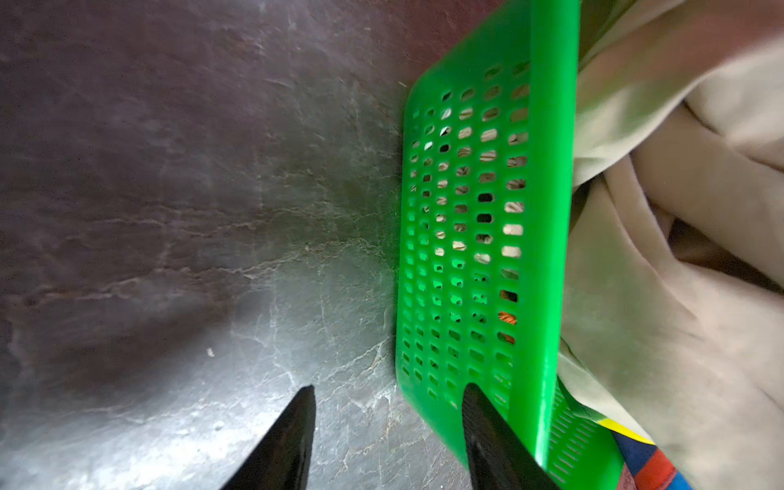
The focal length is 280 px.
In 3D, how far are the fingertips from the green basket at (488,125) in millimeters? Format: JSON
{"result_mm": 106}

